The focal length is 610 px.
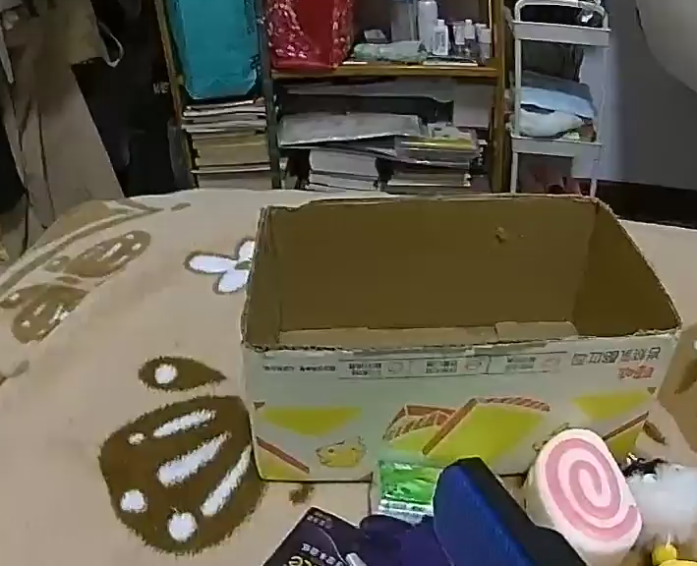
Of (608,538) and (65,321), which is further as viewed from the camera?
(65,321)

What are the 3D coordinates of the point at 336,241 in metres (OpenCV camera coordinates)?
(-0.008, -0.029, 0.422)

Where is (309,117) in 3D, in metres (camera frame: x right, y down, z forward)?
(-0.075, -0.356, 1.280)

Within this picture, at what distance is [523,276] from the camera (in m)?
0.445

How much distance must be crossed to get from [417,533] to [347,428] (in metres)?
0.080

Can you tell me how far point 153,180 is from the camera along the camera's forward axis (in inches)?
53.46

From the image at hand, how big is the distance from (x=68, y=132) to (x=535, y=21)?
97.7 cm

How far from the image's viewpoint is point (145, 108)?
1.283m

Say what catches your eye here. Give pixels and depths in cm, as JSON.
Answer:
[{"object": "wooden shelf", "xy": [385, 71], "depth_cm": 117.5}, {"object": "open empty cardboard box", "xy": [460, 370], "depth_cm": 30.2}, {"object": "pink swirl roll cushion", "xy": [582, 498], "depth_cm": 29.1}, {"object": "blanket", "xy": [31, 434], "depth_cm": 36.8}]

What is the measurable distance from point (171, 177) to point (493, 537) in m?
1.358

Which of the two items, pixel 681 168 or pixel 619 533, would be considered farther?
pixel 681 168

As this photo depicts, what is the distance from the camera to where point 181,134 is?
4.077 ft

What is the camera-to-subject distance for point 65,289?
0.548 meters

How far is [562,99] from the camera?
1186 mm

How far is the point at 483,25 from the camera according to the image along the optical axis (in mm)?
1199

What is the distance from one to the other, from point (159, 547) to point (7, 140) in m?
1.052

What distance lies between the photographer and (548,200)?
0.413 metres

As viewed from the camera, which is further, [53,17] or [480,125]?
[480,125]
